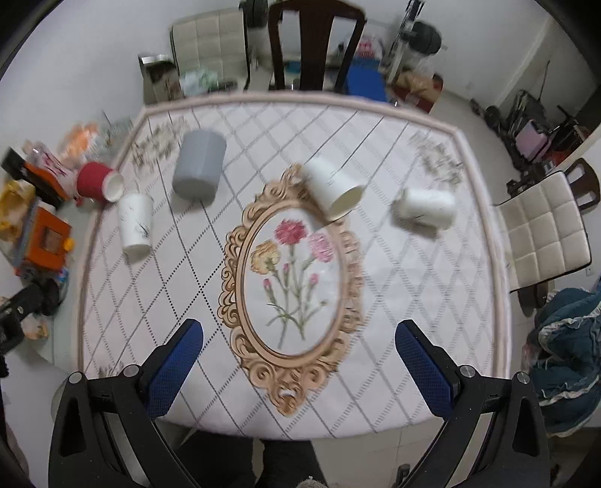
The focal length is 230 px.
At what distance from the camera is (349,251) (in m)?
0.361

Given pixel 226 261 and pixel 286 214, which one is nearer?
pixel 226 261

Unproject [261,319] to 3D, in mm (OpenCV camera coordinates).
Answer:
(-53, 94, 324)

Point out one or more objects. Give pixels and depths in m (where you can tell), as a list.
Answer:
- red cup [98, 182]
- floral mat [376, 285]: 0.347 m
- grey mug [199, 169]: 0.314 m
- white paper cup [135, 225]: 0.302 m
- white mug [425, 210]: 0.338 m
- white padded chair [545, 233]

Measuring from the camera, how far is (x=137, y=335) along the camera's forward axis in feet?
0.987

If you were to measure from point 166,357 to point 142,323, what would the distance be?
1.043 feet

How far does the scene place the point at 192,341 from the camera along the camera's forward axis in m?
0.099

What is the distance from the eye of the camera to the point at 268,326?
32.2cm

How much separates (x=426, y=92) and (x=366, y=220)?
6.288 feet

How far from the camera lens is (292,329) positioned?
32.2 centimetres

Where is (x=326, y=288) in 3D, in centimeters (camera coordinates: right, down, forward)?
(4.3, 4.9, 34.2)

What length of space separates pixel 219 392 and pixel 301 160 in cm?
42.0

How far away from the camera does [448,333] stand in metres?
0.327

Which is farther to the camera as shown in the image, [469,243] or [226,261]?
[469,243]

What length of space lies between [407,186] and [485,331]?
0.336 meters

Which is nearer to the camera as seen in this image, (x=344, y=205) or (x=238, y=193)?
(x=344, y=205)

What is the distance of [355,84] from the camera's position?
48.65 inches

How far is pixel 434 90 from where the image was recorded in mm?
1342
